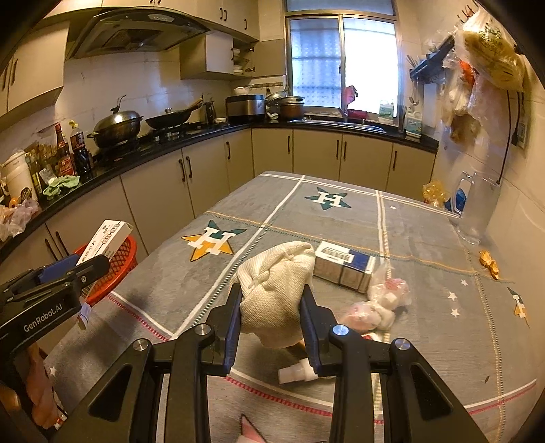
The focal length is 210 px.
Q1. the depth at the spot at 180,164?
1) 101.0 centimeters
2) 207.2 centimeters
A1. 1) 101.0 centimeters

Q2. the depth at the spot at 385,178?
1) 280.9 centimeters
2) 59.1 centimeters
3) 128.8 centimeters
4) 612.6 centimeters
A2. 3) 128.8 centimeters

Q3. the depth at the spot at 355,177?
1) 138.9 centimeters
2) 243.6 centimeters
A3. 1) 138.9 centimeters

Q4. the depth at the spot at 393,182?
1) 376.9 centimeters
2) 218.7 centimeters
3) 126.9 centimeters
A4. 3) 126.9 centimeters

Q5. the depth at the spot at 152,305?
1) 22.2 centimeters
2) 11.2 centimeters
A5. 1) 22.2 centimeters

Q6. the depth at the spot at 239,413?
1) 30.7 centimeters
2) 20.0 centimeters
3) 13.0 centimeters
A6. 3) 13.0 centimeters

